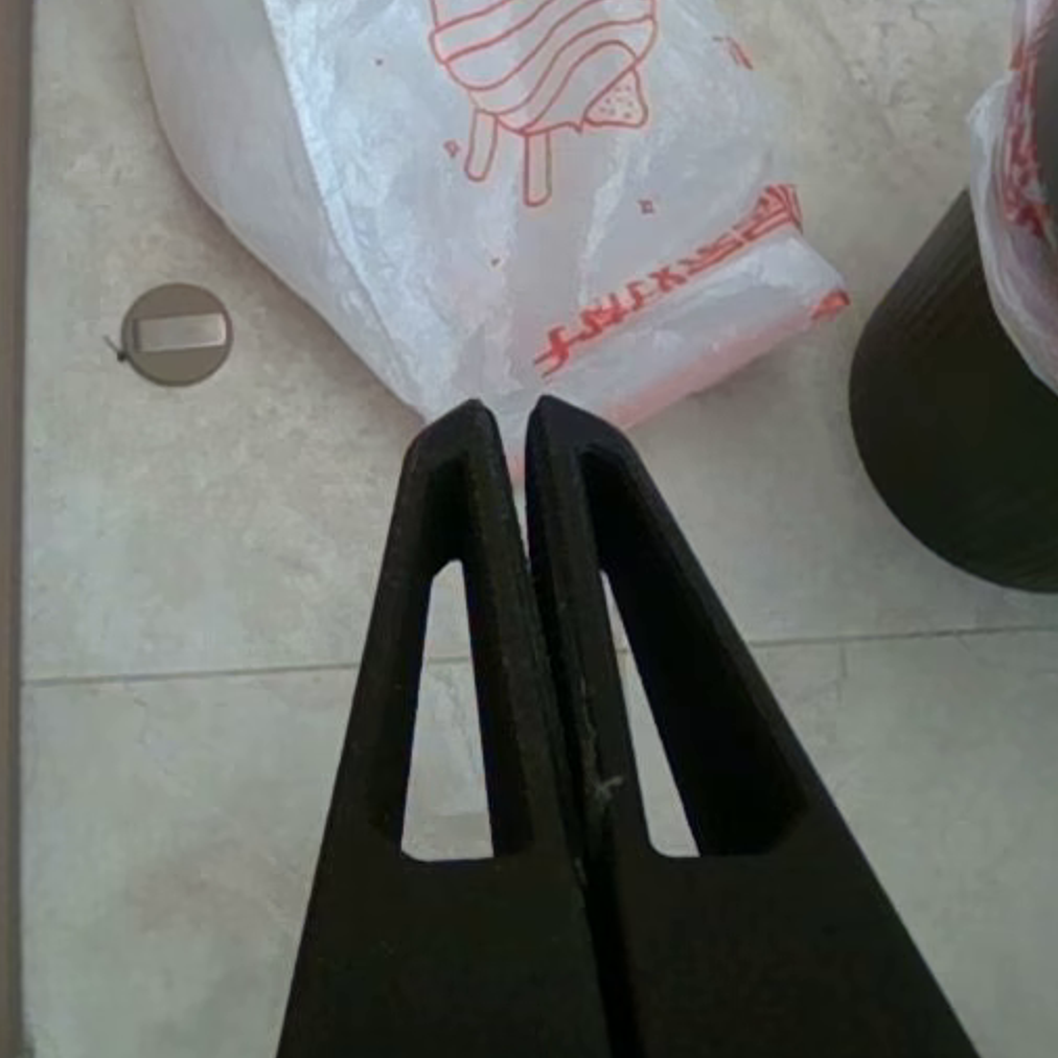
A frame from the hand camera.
Q1. how wide would u say the small round metal disc is
A1. approx. 5.7 centimeters

Q2. Tell me how far it is between the small round metal disc @ column 174, row 325 and the bag @ column 452, row 78.
A2. approx. 19.6 centimeters

